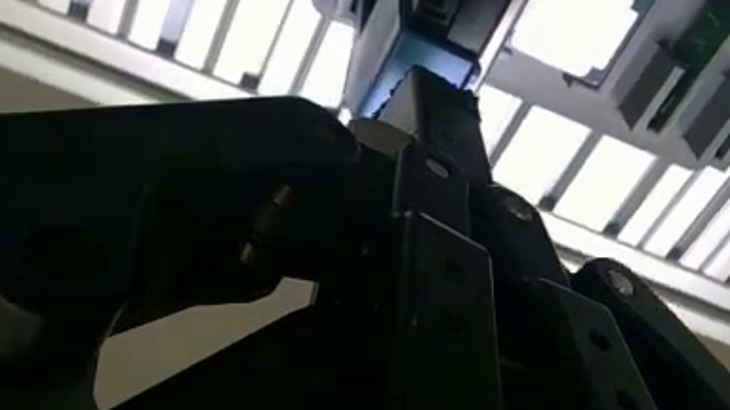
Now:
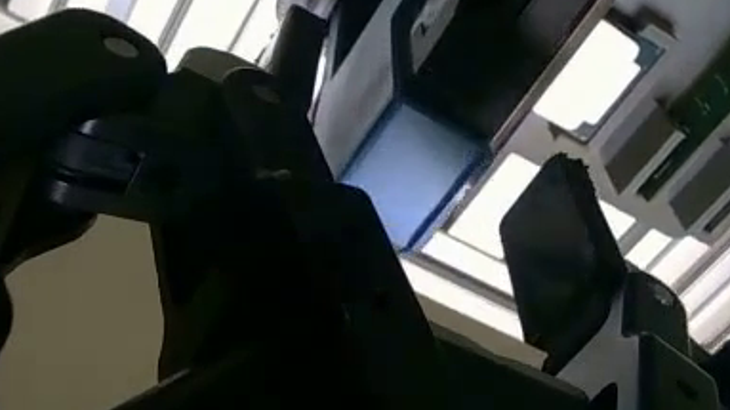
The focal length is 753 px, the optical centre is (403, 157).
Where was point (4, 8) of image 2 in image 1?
[84, 22]
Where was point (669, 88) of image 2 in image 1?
[669, 30]
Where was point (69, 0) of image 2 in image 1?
[138, 9]
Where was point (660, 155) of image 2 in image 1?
[664, 91]
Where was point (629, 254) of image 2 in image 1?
[654, 191]
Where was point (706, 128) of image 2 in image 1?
[701, 62]
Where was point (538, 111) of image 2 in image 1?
[547, 61]
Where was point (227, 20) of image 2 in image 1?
[271, 12]
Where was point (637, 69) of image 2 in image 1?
[635, 15]
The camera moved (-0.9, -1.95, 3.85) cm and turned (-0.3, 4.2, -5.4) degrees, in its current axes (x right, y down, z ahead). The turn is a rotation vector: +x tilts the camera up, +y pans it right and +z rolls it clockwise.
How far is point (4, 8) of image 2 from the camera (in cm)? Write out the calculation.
Match in image 1: (84, 22)
Lens distortion: small
Without the rotation = (84, 22) rotated by (0.3, -4.2, 5.4) degrees = (31, -20)
Shift in y = -20 − 8 = -28 px
Pixels from centre = -20 − 157 = -177 px
Depth = (focal length × move down − pixels from centre × move ahead) ÷ shift = (753 × (-1.95) − (-177) × 3.85) ÷ (-28) = (-1468.35 − (-681.45)) ÷ (-28) = -786.9 ÷ (-28) = 28.1 cm
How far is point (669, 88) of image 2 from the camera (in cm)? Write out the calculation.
Match in image 1: (669, 30)
Lens distortion: small
Without the rotation = (669, 30) rotated by (0.3, -4.2, 5.4) degrees = (619, 51)
Shift in x = 619 − 669 = -50 px
Pixels from centre = 619 − 403 = 216 px
Depth = (focal length × move right − pixels from centre × move ahead) ÷ shift = (753 × (-0.9) − 216 × 3.85) ÷ (-50) = (-677.7 − 831.6) ÷ (-50) = -1509.3 ÷ (-50) = 30.2 cm
